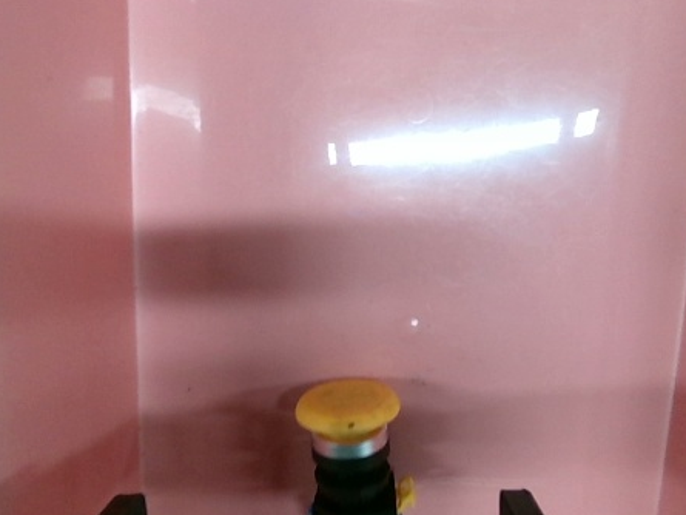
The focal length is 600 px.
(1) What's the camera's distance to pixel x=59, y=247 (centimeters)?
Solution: 19.1
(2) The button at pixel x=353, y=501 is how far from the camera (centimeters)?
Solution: 21.7
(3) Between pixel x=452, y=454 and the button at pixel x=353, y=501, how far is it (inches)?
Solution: 1.9
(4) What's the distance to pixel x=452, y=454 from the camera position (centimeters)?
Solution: 24.0
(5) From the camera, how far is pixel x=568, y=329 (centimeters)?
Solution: 23.0
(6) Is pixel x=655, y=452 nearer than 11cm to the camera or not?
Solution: no
